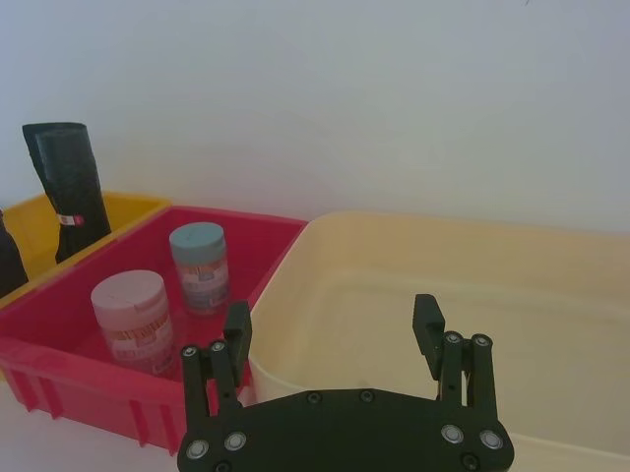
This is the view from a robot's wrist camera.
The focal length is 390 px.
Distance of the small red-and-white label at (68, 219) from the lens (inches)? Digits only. 15.8
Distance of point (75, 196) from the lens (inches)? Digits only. 15.4
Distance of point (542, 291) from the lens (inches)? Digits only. 15.1
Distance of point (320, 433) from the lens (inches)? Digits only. 4.1
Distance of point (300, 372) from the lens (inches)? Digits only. 12.8
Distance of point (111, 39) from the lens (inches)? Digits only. 16.9
